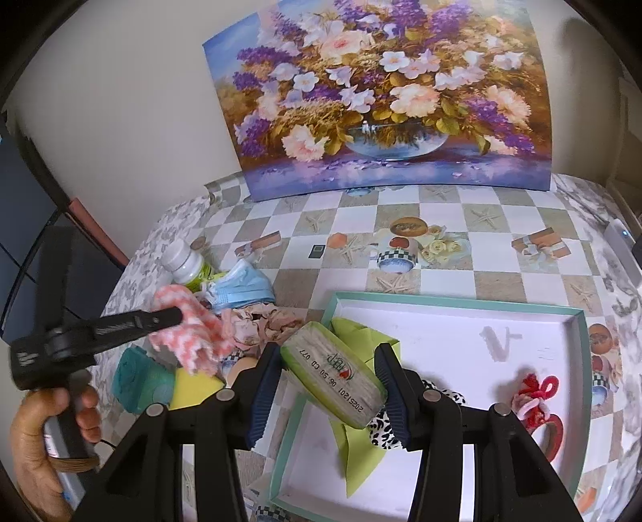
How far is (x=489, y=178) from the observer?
0.315m

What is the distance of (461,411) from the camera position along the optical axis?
0.211 ft

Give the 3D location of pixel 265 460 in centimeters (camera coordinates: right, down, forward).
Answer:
(-6.4, 19.1, 21.0)

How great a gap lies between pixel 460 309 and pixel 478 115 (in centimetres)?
30.1

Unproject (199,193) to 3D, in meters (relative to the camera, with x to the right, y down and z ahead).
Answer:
(-0.396, -0.280, 0.666)

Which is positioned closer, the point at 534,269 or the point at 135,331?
the point at 135,331

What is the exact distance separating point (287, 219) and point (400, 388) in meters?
0.389

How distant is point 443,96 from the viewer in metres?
0.261

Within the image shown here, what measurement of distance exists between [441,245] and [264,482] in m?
0.354

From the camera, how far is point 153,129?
487mm

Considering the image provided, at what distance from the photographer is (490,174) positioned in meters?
0.309

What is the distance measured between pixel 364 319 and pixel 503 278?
178mm

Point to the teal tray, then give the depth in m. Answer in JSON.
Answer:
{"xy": [441, 301], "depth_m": 0.229}

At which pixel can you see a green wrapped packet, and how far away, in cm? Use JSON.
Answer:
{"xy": [333, 373], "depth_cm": 9.4}

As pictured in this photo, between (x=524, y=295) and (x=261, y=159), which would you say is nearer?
(x=524, y=295)

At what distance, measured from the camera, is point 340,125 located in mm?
346

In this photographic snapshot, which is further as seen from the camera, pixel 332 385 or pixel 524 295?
pixel 524 295

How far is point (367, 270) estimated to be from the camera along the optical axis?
31.0cm

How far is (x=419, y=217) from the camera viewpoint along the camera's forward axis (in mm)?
331
